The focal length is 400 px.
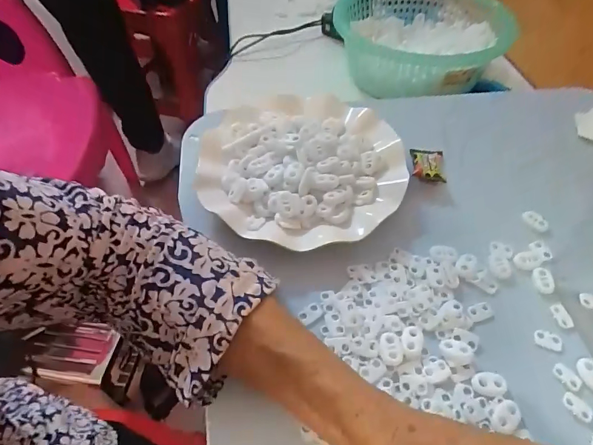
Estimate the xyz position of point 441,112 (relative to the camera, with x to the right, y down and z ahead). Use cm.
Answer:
(15.9, -12.1, 43.9)

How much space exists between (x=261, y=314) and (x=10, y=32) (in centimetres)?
114.3

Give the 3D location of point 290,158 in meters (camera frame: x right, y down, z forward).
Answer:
(-0.006, -0.058, 0.360)

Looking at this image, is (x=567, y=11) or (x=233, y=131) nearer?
(x=233, y=131)

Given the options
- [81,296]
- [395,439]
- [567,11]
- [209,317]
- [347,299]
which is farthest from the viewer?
[567,11]

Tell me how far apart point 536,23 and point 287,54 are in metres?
0.423

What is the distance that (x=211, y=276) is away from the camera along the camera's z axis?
252 millimetres

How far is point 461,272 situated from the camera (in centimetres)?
31.2

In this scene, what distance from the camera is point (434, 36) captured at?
586mm

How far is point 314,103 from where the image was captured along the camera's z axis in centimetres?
39.7

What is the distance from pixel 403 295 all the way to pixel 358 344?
0.053 metres

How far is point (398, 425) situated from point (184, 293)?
0.462ft

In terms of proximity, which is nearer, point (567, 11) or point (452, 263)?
point (452, 263)

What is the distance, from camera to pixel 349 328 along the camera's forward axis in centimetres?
28.4

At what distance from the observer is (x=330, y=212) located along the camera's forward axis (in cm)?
32.6

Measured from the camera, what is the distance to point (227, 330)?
0.764 feet

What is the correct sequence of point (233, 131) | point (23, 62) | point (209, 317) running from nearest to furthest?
point (209, 317)
point (233, 131)
point (23, 62)

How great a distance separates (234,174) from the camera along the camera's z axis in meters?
0.356

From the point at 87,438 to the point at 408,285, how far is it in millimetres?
311

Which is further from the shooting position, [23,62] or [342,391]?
[23,62]

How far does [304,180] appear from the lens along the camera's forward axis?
338 millimetres

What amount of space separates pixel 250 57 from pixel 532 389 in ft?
1.976

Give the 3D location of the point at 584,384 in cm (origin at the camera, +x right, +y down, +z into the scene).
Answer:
(19.2, 10.8, 26.6)
